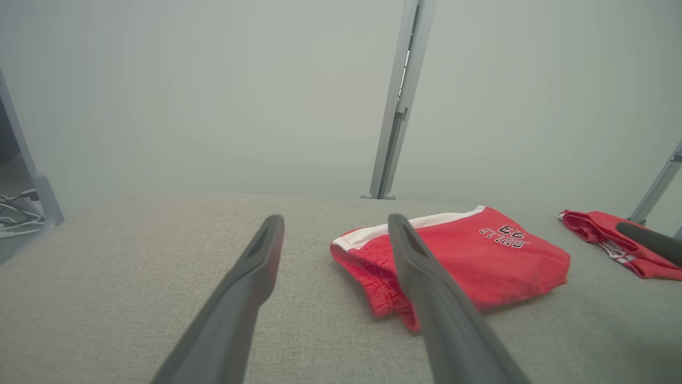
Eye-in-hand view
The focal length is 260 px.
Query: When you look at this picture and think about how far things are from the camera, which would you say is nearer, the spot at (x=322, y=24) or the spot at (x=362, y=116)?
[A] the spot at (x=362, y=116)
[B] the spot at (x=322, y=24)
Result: [B] the spot at (x=322, y=24)
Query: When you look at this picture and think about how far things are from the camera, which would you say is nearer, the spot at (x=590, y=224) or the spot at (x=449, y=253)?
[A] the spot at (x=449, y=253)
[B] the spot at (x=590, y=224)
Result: [A] the spot at (x=449, y=253)
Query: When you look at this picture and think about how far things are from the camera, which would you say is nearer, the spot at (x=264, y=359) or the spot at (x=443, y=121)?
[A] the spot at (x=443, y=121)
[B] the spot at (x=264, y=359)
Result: [B] the spot at (x=264, y=359)
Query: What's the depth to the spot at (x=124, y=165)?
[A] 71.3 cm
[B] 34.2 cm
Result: [A] 71.3 cm
